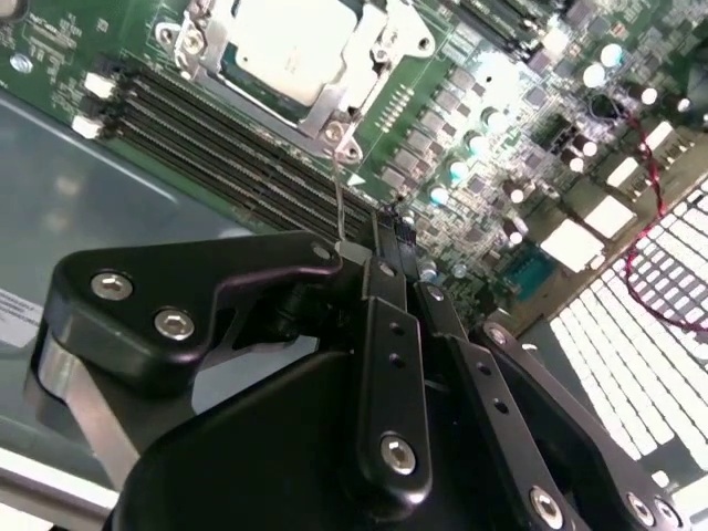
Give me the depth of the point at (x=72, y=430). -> Around 7.8 centimetres.
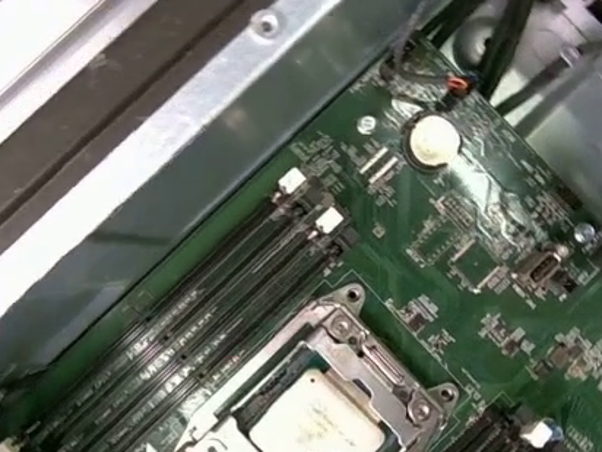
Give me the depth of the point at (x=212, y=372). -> Around 22.9 centimetres.
